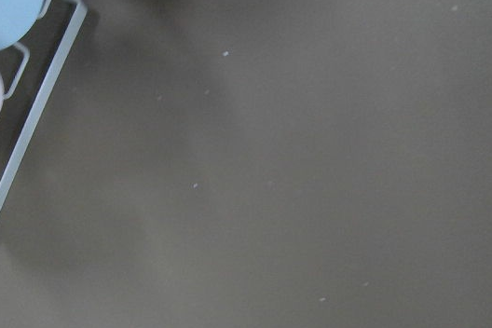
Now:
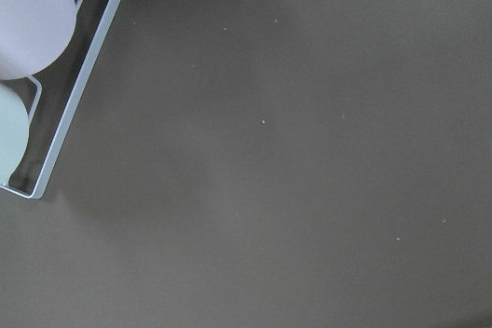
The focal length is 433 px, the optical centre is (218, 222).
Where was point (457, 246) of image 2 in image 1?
[378, 307]
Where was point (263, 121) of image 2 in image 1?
[195, 184]
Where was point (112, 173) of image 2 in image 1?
[51, 230]
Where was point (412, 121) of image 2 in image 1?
[336, 187]
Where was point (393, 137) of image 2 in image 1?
[318, 202]
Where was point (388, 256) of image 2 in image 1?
[312, 316]
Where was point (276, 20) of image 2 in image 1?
[209, 89]
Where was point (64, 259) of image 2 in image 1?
[5, 312]
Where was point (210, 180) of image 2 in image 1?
[144, 239]
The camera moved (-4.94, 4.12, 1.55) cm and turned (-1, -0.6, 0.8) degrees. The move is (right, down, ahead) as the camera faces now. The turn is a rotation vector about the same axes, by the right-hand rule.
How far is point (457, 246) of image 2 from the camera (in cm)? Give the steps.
Same point in image 1: (378, 307)
Lens distortion: small
With the camera's turn undone = (378, 307) rotated by (1, 0.6, -0.8) degrees = (384, 297)
Disparity in x = 384 - 457 = -73 px
Pixels from centre = 384 - 218 = 166 px
Depth = (focal length * move right - pixels from centre * move ahead) / disparity = (433 * (-4.94) - 166 * 1.55) / (-73) = (-2139.02 - 257.3) / (-73) = -2396.32 / (-73) = 32.8 cm
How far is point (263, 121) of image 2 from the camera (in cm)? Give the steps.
Same point in image 1: (195, 184)
Lens distortion: small
With the camera's turn undone = (195, 184) rotated by (1, 0.6, -0.8) degrees = (199, 177)
Disparity in x = 199 - 263 = -64 px
Pixels from centre = 199 - 218 = -19 px
Depth = (focal length * move right - pixels from centre * move ahead) / disparity = (433 * (-4.94) - (-19) * 1.55) / (-64) = (-2139.02 - (-29.45)) / (-64) = -2109.57 / (-64) = 33.0 cm
